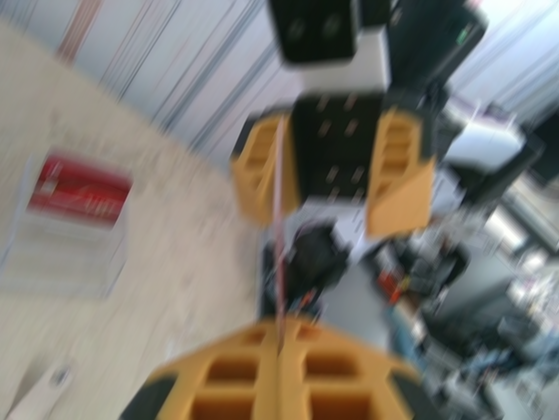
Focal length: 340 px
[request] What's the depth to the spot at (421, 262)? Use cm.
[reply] Somewhere near 143.2 cm.
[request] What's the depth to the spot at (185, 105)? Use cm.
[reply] Estimated at 71.1 cm.
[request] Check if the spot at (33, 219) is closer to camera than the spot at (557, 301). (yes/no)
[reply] Yes
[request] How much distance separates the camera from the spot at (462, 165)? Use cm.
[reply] About 49.3 cm from the camera.
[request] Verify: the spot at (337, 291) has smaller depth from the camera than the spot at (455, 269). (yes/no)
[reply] Yes
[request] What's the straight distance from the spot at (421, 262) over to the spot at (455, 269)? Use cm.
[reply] Close to 79.9 cm.
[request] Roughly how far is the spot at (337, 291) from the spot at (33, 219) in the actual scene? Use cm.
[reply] About 57.9 cm, straight-line.
